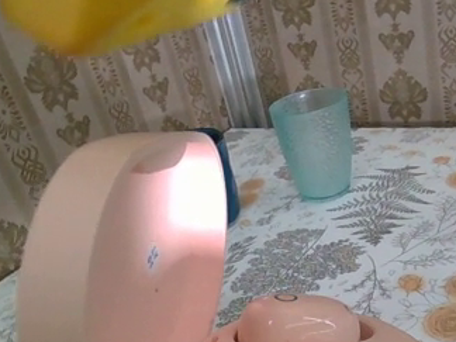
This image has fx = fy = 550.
**Right or left: which direction should I push the pink charging case seen at (120,276) to close its gap with the photo's centre line?**
right

**If the robot turned its wrist camera as little as possible so that the teal tumbler ended up dead centre, would it turn left or right?**
right

**Suppose a half-photo thumbnail must include the teal tumbler. Which half, right or left, should it show?**
right

